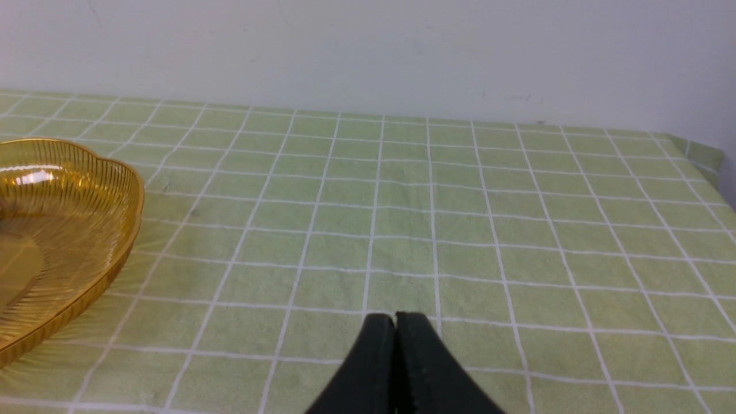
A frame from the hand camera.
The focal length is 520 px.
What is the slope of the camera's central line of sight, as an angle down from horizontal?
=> Approximately 34°.
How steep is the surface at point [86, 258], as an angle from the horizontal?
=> Approximately 4°.
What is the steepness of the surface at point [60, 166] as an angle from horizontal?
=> Approximately 44°.
